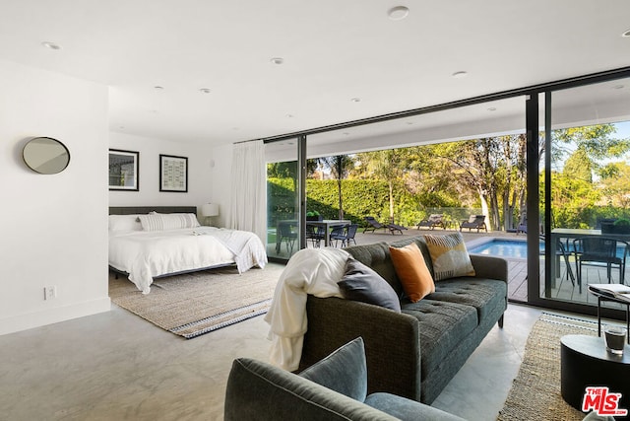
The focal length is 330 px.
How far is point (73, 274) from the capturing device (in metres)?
3.45

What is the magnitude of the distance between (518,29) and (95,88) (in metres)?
4.09

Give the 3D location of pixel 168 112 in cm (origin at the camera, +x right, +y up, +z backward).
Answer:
(-213, 142, -485)

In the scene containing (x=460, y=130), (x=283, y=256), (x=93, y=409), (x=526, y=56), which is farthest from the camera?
(x=283, y=256)

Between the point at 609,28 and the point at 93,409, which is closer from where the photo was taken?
the point at 93,409

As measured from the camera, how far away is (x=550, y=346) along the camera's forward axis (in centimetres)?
269

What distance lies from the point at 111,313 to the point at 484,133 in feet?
18.2

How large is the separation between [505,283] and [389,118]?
288 centimetres

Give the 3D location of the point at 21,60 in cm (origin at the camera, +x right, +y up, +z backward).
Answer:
(-271, 138, -307)

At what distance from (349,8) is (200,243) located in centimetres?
387

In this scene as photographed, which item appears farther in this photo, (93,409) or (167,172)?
(167,172)

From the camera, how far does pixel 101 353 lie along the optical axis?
2.61m

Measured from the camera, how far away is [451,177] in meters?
10.3

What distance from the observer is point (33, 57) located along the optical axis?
3.01 meters

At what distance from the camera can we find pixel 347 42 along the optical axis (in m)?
2.74

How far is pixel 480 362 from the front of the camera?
246cm

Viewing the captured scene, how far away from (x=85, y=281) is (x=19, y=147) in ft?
4.75

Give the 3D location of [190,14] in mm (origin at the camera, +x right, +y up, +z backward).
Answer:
(-874, 1375, -2336)

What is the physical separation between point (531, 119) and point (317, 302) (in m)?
3.33

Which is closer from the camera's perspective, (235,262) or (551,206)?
(551,206)

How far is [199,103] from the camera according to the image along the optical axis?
14.5ft

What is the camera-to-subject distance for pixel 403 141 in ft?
19.5

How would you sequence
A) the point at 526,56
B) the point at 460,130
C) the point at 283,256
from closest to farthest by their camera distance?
the point at 526,56 → the point at 460,130 → the point at 283,256
